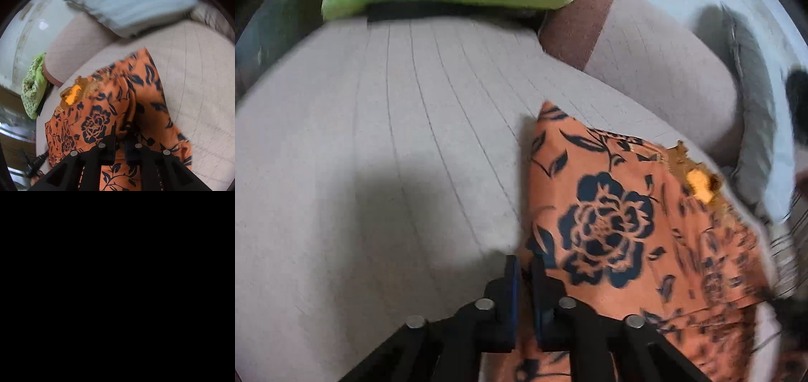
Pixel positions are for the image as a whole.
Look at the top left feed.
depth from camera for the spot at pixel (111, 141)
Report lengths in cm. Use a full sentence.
The spot at pixel (111, 141) lies at roughly 8.6 cm from the camera.

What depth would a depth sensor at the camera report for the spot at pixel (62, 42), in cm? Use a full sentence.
The distance between the lens and the spot at pixel (62, 42) is 30.3 cm.

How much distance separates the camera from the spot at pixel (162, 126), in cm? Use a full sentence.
In this image, the depth of the spot at pixel (162, 126) is roughly 9.8 cm.

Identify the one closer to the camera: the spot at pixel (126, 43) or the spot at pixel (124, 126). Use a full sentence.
Comparing the spot at pixel (126, 43) with the spot at pixel (124, 126), the nearer to the camera is the spot at pixel (124, 126).

